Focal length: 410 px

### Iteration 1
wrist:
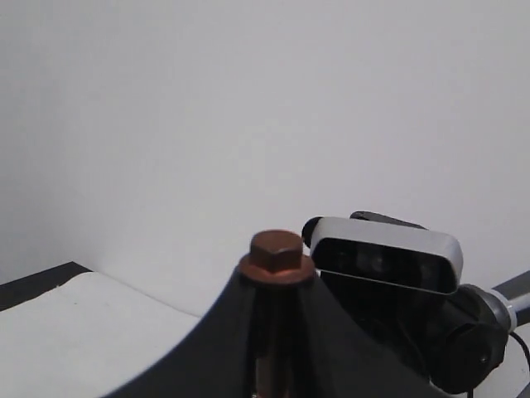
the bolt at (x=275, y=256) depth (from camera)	0.103 m
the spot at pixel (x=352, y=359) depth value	0.072 m

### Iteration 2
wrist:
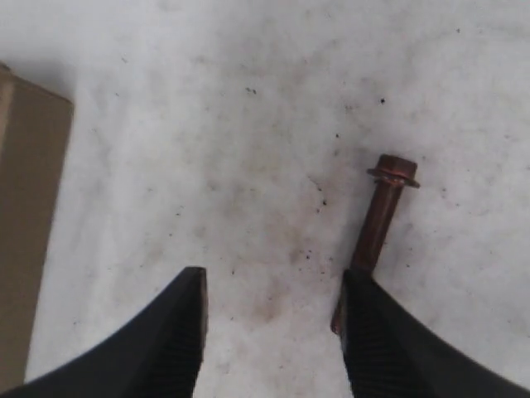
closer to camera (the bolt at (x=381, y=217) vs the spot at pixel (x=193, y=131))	the bolt at (x=381, y=217)
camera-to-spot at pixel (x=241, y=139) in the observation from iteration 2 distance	0.188 m
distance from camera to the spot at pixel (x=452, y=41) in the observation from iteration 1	0.550 m
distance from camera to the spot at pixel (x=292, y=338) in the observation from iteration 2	0.176 m
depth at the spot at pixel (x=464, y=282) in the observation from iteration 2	0.162 m
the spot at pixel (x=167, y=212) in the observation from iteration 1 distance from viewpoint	0.754 m
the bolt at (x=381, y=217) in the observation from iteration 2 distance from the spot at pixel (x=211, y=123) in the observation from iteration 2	0.088 m
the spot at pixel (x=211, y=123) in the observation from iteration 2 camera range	0.193 m
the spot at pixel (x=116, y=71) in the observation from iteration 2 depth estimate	0.208 m
